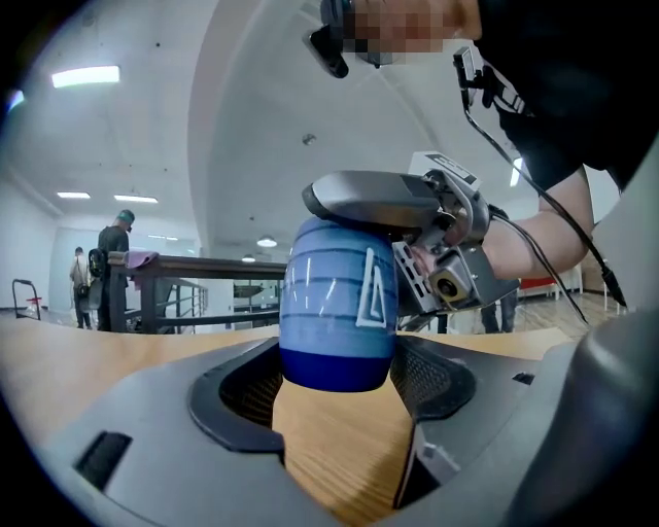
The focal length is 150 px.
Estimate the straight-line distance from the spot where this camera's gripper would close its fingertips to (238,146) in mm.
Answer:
3493

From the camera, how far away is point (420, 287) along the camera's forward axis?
146 mm

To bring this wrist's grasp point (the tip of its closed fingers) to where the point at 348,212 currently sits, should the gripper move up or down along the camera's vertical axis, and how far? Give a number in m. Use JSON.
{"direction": "up", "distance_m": 0.082}

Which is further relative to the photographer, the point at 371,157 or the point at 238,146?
the point at 371,157

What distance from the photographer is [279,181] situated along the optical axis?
335.1 centimetres

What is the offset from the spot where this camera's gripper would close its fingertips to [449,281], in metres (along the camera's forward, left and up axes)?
(0.007, -0.095, 0.036)

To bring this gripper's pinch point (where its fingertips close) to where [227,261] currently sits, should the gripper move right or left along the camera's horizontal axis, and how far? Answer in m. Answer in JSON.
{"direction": "left", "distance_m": 0.458}

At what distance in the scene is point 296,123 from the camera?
79.42 inches

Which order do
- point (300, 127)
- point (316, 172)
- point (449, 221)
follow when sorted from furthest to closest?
point (316, 172)
point (300, 127)
point (449, 221)

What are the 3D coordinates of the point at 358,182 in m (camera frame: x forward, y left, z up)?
(0.087, -0.016, 0.048)

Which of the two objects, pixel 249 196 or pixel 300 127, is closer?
pixel 300 127

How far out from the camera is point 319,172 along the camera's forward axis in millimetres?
3232

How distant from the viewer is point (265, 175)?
307.2 cm

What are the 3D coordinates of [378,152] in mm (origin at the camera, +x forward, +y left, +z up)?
(2744, -938, 2242)

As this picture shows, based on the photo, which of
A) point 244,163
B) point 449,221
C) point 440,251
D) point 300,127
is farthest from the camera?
point 244,163

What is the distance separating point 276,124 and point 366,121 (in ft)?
4.91

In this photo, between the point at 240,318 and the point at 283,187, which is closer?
the point at 240,318

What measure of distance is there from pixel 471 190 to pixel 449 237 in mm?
52

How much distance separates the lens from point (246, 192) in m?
3.49

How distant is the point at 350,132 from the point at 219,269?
9.880 feet

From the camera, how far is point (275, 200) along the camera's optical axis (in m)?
3.98

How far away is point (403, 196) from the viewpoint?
91 millimetres

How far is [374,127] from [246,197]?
3.42m

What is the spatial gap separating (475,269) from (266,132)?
323.7cm

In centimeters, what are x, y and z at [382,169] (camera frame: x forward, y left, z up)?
(319.6, -115.1, 214.2)

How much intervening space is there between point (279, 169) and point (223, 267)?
3.23 m

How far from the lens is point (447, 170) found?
12.0 centimetres
